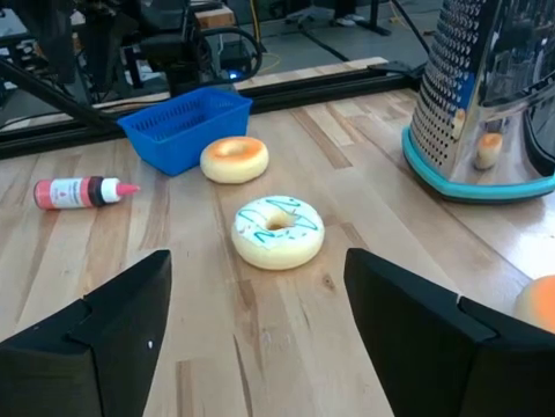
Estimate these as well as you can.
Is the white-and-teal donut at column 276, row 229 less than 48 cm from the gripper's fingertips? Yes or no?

Yes

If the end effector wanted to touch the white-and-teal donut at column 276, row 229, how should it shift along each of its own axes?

3.1 cm to the right, 8.5 cm down and 21.8 cm forward

